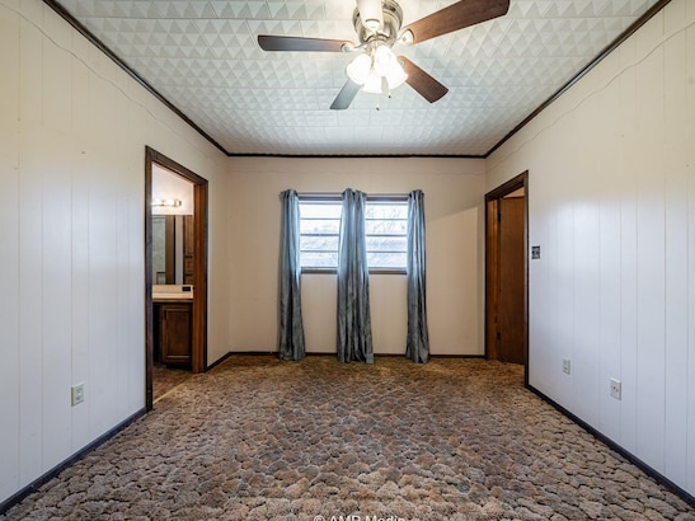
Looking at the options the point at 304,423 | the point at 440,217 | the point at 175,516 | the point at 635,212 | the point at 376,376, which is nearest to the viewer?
the point at 175,516

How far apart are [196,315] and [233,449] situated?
175 centimetres

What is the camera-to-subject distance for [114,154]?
2.19 m

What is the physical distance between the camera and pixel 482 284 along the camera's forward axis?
381cm

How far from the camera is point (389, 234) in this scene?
3994mm

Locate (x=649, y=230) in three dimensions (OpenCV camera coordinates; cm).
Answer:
(164, -16, 163)

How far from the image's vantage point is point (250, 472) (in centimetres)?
176

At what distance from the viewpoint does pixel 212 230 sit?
11.9ft

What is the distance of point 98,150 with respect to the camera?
206 cm

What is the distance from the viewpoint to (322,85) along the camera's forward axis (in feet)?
7.93

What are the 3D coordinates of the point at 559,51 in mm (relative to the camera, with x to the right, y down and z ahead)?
(1355, -1330, 1927)

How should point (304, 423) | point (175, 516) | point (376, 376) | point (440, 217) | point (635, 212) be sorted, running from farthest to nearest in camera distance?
point (440, 217) → point (376, 376) → point (304, 423) → point (635, 212) → point (175, 516)

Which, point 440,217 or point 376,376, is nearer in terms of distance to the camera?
point 376,376

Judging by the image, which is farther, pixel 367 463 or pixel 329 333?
pixel 329 333

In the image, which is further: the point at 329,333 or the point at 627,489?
the point at 329,333

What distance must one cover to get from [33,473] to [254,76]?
266 cm

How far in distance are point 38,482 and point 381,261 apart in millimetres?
3261

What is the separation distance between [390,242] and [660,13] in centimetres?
285

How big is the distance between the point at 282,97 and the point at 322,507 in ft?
9.11

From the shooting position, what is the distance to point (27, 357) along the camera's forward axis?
161 cm

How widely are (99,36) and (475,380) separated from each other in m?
3.97

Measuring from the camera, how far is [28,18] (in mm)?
1619

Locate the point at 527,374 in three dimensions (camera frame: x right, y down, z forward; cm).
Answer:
(171, 107, 288)
